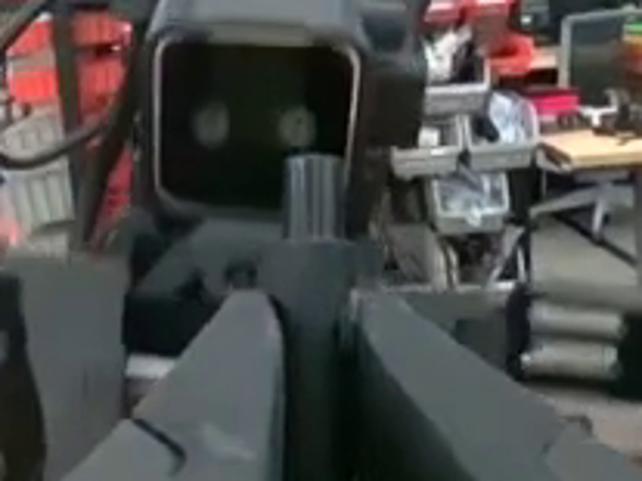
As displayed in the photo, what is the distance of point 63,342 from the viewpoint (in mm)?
183

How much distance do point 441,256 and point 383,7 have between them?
203.2 cm

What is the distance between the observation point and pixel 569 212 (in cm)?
441.8

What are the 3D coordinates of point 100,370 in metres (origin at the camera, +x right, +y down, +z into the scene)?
(-0.040, 0.023, 0.180)

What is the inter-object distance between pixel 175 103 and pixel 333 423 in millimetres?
127

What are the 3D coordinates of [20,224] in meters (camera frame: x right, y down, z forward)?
(-0.842, -0.042, 2.725)

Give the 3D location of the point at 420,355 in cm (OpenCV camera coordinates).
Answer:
(0.8, 1.0, 8.9)

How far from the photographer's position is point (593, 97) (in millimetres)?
2606

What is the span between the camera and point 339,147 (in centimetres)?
21.9

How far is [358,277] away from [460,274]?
215.1 cm

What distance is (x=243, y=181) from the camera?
8.68 inches

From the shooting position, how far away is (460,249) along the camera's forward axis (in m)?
2.248

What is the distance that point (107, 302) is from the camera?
190 mm

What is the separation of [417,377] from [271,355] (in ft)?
0.042

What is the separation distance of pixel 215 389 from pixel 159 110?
141mm

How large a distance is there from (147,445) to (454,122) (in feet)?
6.797

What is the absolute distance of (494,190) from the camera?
2.186 meters

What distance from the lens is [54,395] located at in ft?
0.576
